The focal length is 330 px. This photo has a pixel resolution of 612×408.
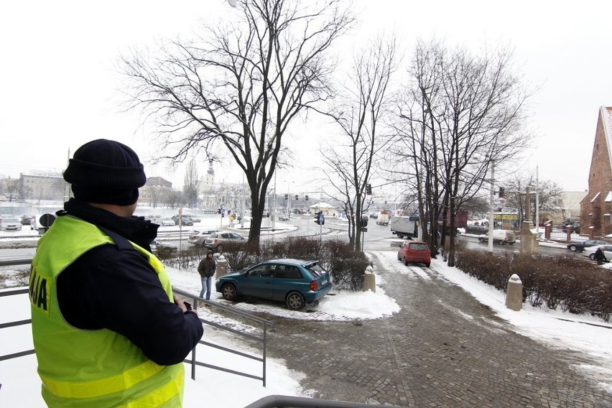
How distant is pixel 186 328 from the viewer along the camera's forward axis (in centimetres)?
133

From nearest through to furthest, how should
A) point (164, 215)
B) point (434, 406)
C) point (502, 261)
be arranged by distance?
point (434, 406) < point (502, 261) < point (164, 215)

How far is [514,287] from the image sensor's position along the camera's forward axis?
10.9 meters

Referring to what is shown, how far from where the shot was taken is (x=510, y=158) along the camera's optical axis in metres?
18.7

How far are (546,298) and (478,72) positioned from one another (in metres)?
12.9

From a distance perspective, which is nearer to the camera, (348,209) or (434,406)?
(434,406)

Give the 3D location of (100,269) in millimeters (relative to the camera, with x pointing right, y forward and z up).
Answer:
(-718, 1162, -230)

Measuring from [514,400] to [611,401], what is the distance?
1662mm

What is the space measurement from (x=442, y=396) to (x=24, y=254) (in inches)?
902

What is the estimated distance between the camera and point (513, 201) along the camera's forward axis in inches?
2251

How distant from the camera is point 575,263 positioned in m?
14.0

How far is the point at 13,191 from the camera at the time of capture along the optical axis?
74312 millimetres

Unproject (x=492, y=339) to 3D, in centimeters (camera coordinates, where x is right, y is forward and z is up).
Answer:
(461, 820, -335)

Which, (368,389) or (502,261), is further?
(502,261)

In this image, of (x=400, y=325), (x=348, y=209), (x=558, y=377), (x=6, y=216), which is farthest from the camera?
(x=6, y=216)

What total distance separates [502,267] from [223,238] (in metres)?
20.0

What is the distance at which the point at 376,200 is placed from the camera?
2906cm

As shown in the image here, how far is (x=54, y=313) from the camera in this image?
1177 mm

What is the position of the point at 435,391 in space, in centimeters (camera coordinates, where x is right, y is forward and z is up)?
(218, 559, -315)

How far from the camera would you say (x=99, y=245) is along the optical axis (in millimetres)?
1193

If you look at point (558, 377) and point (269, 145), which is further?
point (269, 145)

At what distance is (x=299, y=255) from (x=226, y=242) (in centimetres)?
610

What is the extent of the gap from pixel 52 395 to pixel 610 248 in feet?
114
